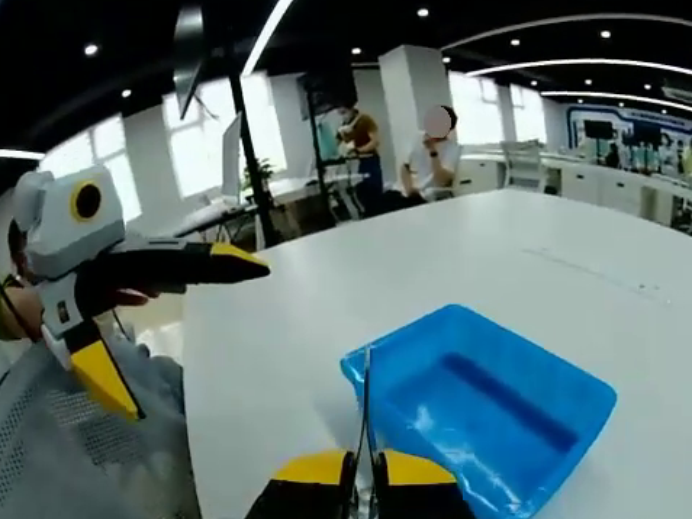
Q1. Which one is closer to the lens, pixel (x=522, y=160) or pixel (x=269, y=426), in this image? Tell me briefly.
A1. The closer one is pixel (x=269, y=426).

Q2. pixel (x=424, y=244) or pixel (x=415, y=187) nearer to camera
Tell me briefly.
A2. The closer one is pixel (x=424, y=244).

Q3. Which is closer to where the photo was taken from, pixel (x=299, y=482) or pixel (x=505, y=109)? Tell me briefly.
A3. Pixel (x=299, y=482) is closer to the camera.

